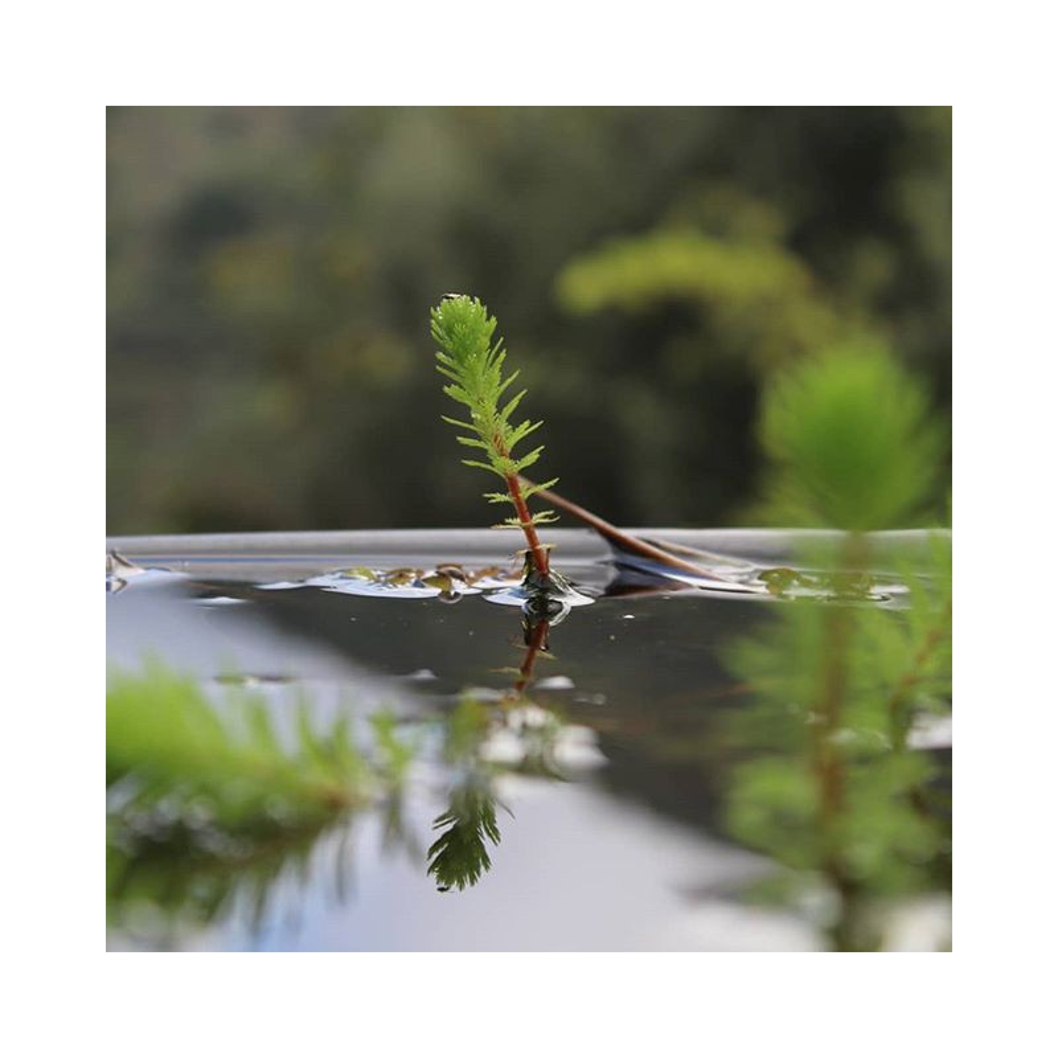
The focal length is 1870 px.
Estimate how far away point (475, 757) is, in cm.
37.6
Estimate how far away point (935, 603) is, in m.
0.37
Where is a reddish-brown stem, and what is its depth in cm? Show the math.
Location: (524, 515)
Opposite edges: (496, 437), (546, 575)
Apparent size = √((546 − 496)² + (575 − 437)²) = 147 px
Physical size ≈ 4.0 cm
Depth = focal length × physical size / apparent size = 1870 × 4.0 / 147 = 50.9 cm
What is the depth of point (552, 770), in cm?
37.1
